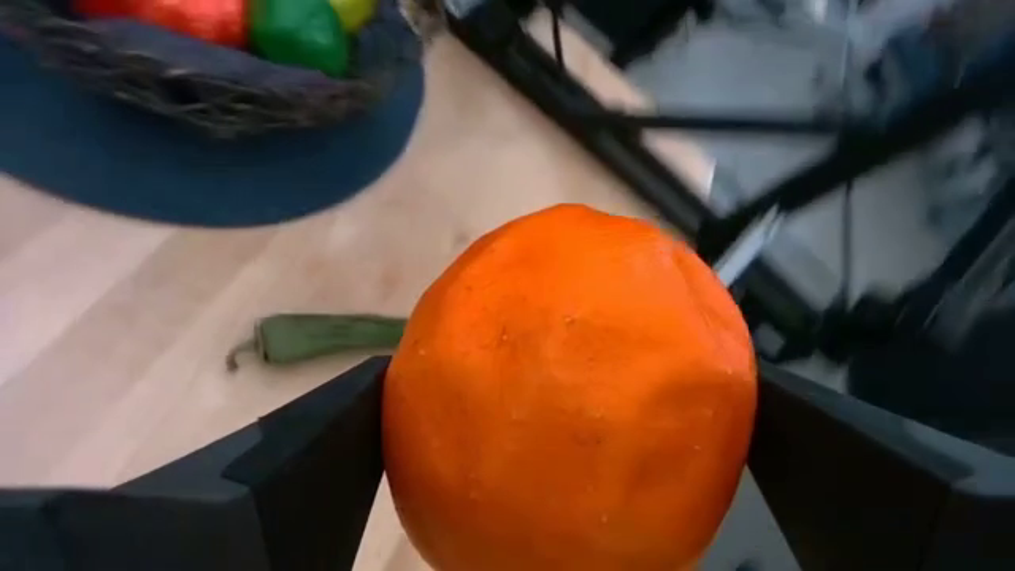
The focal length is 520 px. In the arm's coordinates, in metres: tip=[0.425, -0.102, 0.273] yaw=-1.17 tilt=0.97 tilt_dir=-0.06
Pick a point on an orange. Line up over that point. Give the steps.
Orange: at (571, 389)
Spot straight below the gripper: (558, 379)
Offset right in the image ≈ -0.019 m (as if seen from straight overhead; perspective puts the point's pixel right of the landing spot)
Offset up in the image ≈ -0.012 m
Image right, in the arm's axes = (cos(yaw), sin(yaw)) = (cos(-1.17), sin(-1.17)) = (0.390, -0.921)
Image up, in the arm's axes = (-sin(yaw), cos(yaw)) = (0.921, 0.390)
Move = offset right · image right + offset up · image up = -0.019 · (0.390, -0.921) + (-0.012) · (0.921, 0.390) = (-0.018, 0.013) m
Target = tip + move = (0.425, -0.102) + (-0.018, 0.013) = (0.407, -0.089) m
Distance to move = √((-0.018)² + 0.013²) = 0.022 m
Already lined up (within 0.02 m)? 0.022 ≥ 0.02, so no
